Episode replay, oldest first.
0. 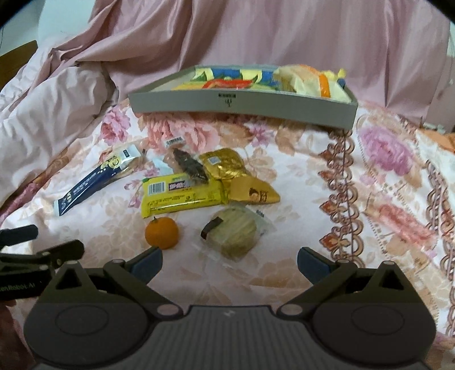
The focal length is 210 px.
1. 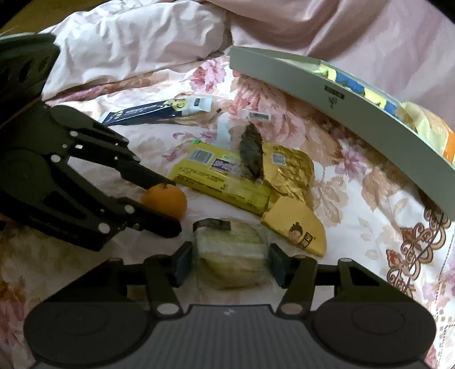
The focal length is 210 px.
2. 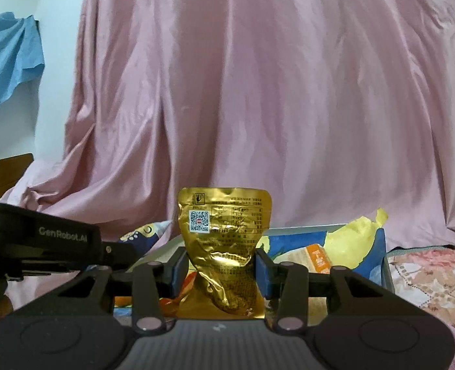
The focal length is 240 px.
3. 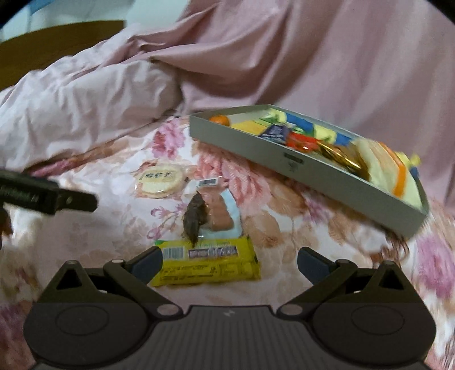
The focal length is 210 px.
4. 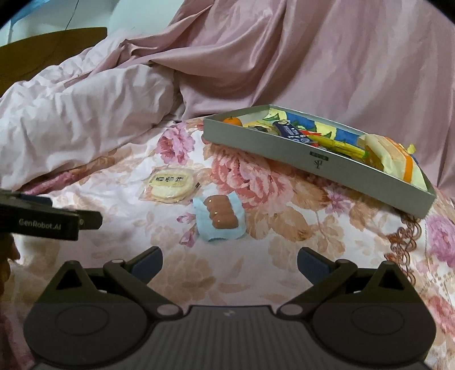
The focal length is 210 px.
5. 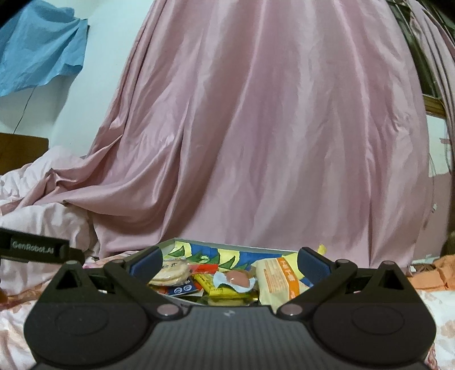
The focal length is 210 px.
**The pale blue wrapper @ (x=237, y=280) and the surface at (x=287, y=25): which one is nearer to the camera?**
The pale blue wrapper @ (x=237, y=280)

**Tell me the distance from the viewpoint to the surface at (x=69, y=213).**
About 40.0 cm

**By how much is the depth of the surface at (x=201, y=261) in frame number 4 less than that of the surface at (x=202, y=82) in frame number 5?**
29.8 cm

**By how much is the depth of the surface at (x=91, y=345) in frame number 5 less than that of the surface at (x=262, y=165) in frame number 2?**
45.3 cm

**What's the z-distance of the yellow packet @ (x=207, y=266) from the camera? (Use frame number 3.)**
About 20.1 cm

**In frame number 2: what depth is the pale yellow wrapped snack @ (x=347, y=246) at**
About 30.2 cm

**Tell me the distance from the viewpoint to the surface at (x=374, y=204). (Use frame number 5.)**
About 51.7 cm

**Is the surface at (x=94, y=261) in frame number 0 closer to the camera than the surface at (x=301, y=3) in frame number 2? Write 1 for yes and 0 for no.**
1

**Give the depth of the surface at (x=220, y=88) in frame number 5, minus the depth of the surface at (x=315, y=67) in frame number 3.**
9.1 cm

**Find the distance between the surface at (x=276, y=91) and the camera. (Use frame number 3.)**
About 51.2 cm

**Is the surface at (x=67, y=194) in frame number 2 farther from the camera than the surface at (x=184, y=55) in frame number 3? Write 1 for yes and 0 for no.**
1

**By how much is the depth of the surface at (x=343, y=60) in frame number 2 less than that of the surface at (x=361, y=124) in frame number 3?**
7.4 cm

